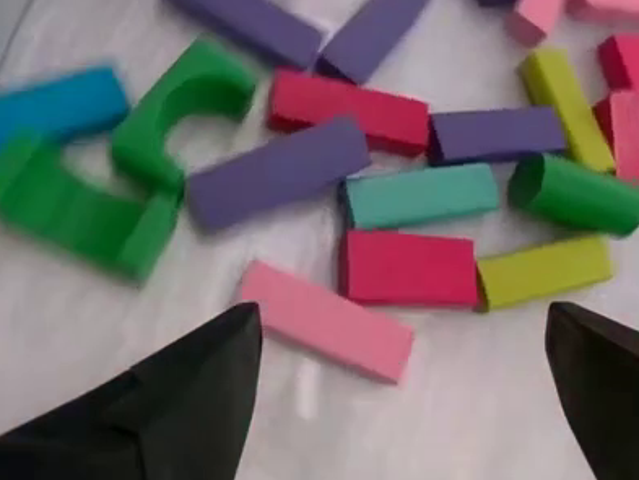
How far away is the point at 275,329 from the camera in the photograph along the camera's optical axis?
0.209m

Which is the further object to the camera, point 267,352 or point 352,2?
point 352,2

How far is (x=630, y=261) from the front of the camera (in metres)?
0.282

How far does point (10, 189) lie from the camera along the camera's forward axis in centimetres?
18.7

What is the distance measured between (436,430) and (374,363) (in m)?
0.046

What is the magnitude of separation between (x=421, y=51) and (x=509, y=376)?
175 mm

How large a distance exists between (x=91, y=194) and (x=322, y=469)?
0.463ft

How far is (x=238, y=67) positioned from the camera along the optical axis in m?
0.221

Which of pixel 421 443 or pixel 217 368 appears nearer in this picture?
pixel 217 368

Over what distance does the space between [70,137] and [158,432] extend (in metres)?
0.181

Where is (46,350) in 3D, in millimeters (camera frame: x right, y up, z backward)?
(-101, -41, -200)

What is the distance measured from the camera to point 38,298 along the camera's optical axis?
0.205m

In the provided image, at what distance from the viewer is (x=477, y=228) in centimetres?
26.2

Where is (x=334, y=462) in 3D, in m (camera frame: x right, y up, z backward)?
(0.006, -0.090, -0.214)

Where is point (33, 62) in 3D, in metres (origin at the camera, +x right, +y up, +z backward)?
(-0.122, 0.076, -0.231)

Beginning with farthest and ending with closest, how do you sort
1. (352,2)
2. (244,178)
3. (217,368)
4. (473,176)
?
(352,2) > (473,176) > (244,178) > (217,368)

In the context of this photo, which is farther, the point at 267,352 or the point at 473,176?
the point at 473,176

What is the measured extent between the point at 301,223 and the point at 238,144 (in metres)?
0.046

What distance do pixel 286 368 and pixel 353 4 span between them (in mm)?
193

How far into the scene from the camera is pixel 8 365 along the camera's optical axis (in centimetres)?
19.6

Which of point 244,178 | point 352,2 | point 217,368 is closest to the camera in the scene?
point 217,368

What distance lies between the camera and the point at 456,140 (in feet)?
0.841

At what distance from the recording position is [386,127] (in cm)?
24.8
